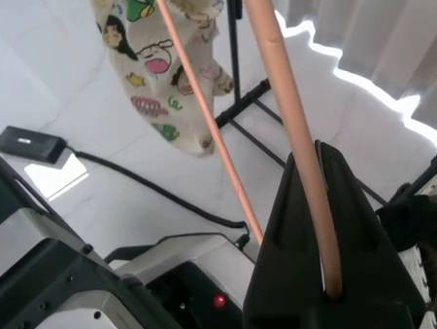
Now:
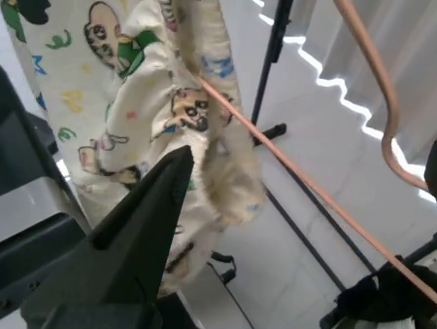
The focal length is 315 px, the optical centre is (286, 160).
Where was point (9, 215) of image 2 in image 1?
[0, 251]
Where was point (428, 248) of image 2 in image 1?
[428, 175]
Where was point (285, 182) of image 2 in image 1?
[282, 136]
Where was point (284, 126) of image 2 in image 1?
[267, 80]
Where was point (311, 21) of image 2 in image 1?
out of view
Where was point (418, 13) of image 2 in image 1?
out of view
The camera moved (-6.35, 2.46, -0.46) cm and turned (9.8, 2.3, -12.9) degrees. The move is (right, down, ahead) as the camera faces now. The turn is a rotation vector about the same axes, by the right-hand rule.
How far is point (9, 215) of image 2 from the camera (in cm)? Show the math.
In image 1: (0, 251)
Lens distortion: too large to triangulate
Depth by eye ≈ 30.9 cm
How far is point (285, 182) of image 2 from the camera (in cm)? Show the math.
In image 1: (282, 136)
Lens distortion: small
With the camera's turn undone = (282, 136) rotated by (-9.8, -2.3, 12.9) degrees = (269, 188)
Parallax in x = 269 − 285 = -16 px
Pixels from centre = 269 − 286 = -17 px
Depth = (focal length × move right − pixels from centre × move ahead) / parallax = (315 × (-6.35) − (-17) × (-0.46)) / (-16) = (-2000.25 − 7.82) / (-16) = -2008.07 / (-16) = 125.5 cm
